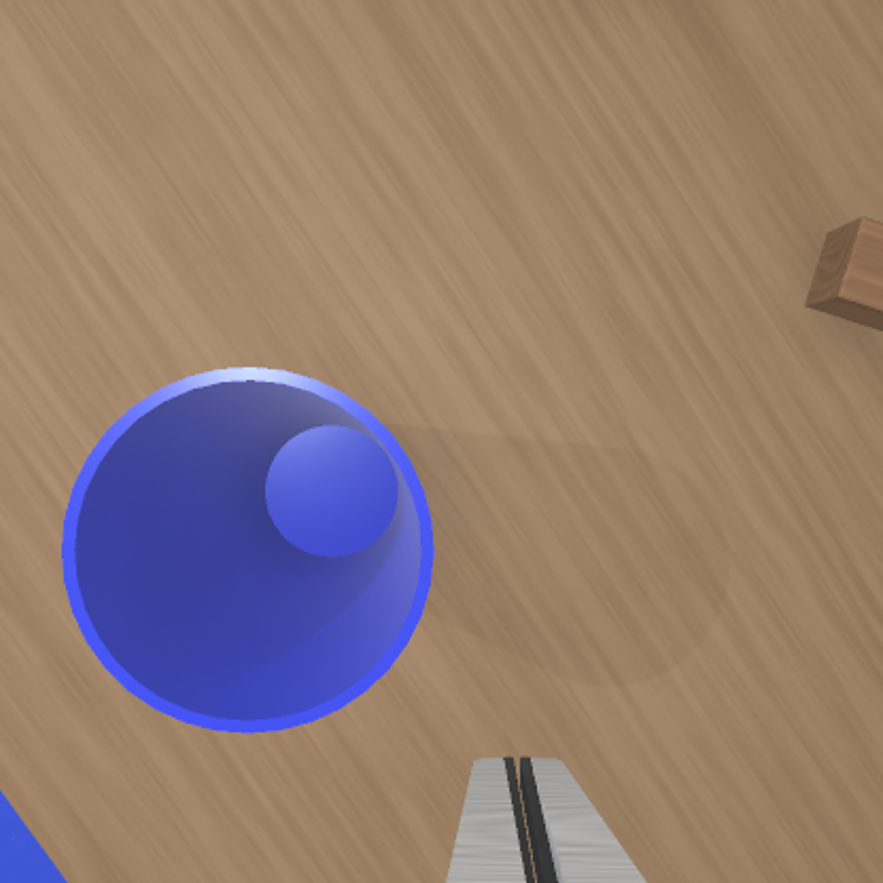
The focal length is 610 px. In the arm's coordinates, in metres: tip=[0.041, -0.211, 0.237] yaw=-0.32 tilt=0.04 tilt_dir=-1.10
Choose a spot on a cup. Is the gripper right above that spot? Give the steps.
Cup: pixel (247, 550)
Where the gripper would land: (470, 553)
Gap right in the picture: about -0.082 m
Gap up in the picture: about 0.010 m
Picture right, in the arm's axes = (cos(yaw), sin(yaw)) = (cos(-0.32), sin(-0.32)) = (0.949, -0.315)
Picture up, in the arm's axes = (-sin(yaw), cos(yaw)) = (0.315, 0.949)
Move = gap right * picture right + gap up * picture up = -0.082 * (0.949, -0.315) + 0.010 * (0.315, 0.949) = (-0.075, 0.035) m
New position = tip + move = (0.041, -0.211) + (-0.075, 0.035) = (-0.034, -0.176) m
Distance to move = sqrt((-0.075)^2 + 0.035^2) = 0.083 m
Lined up (within 0.02 m)? 0.083 >= 0.02, so no
